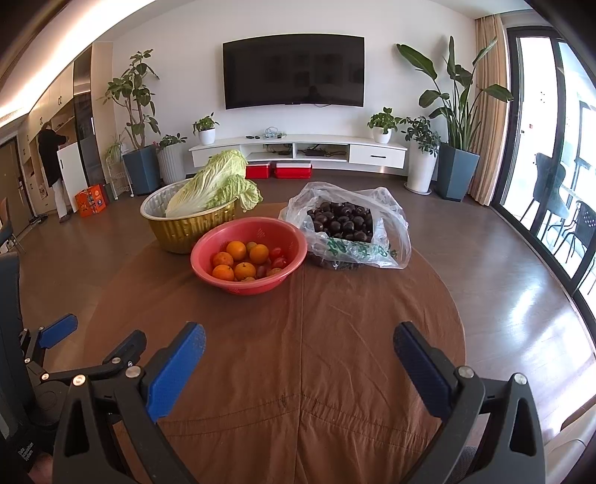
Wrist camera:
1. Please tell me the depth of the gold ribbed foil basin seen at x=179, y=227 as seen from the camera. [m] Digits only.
0.39
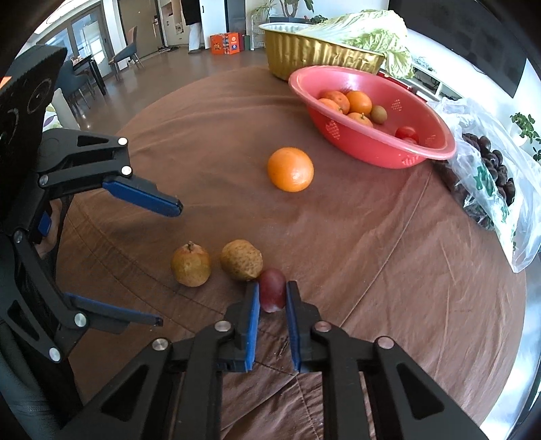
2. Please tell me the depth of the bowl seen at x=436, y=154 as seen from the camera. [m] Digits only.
0.12
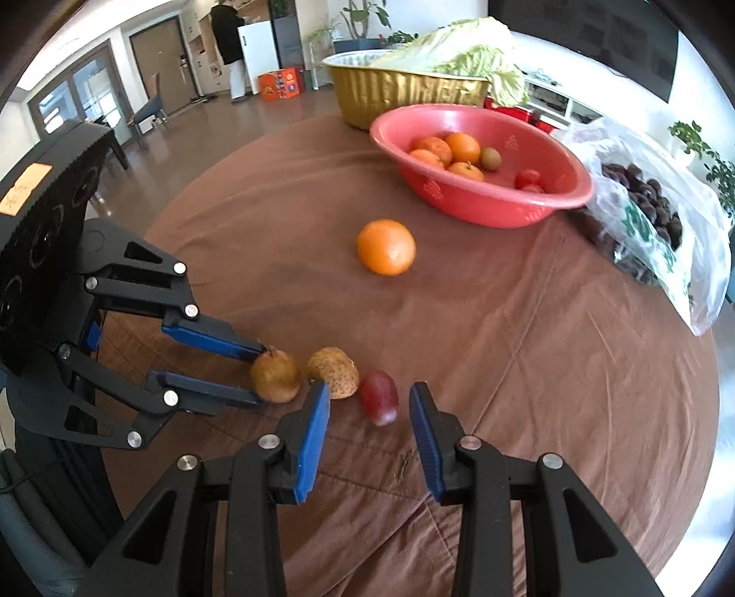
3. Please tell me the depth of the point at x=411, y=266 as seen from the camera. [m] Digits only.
0.18
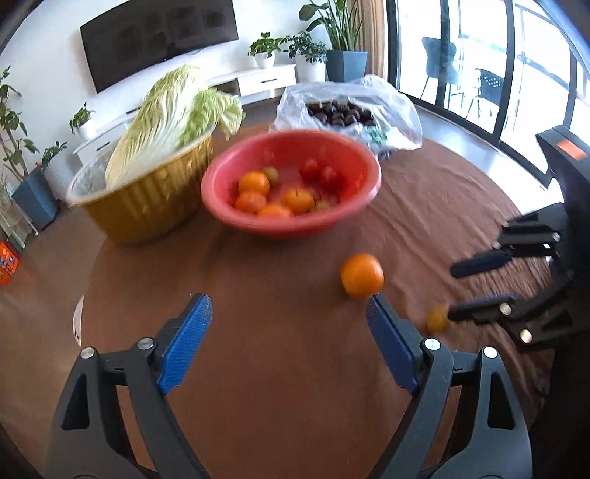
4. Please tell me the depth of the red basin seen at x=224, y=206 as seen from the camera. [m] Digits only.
0.20
